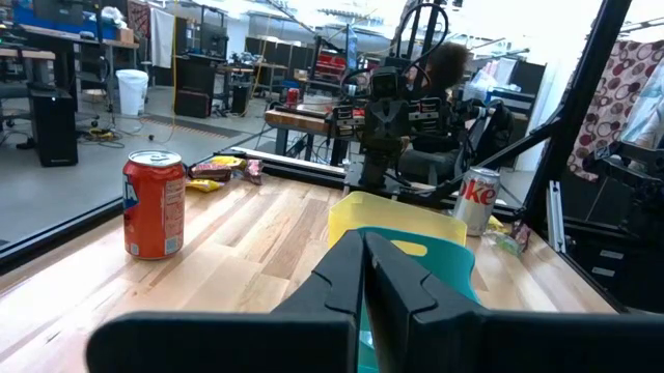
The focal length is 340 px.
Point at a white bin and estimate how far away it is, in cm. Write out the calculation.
Position in the image: (132, 78)
Opposite edges: (132, 69), (132, 115)
Apparent span = 115 - 69 = 46 px
Real span ≈ 62.7 cm
Distance from the camera = focal length · real span / apparent span = 340 · 62.7 / 46 = 463.4 cm
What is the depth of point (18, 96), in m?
3.027
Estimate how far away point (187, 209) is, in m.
0.544
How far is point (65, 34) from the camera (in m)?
3.480
